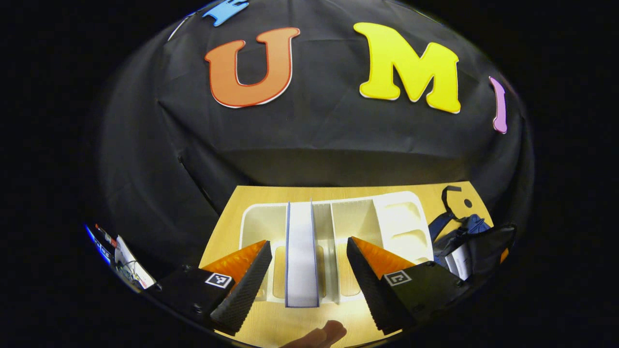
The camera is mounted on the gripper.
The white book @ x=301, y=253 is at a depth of 5.4in.
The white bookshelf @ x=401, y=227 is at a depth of 8.6in.
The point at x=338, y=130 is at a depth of 15.0in.
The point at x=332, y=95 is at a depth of 12.8in.
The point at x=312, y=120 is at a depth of 14.7in.
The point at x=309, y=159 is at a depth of 17.7in.
